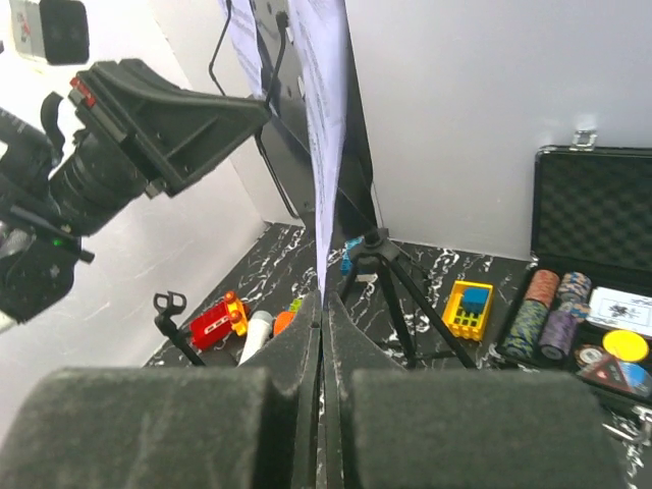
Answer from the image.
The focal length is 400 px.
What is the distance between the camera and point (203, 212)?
100.2cm

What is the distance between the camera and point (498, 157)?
65.9cm

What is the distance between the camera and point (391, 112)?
71.1cm

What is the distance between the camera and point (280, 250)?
102.8cm

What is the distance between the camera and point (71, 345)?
79.2cm

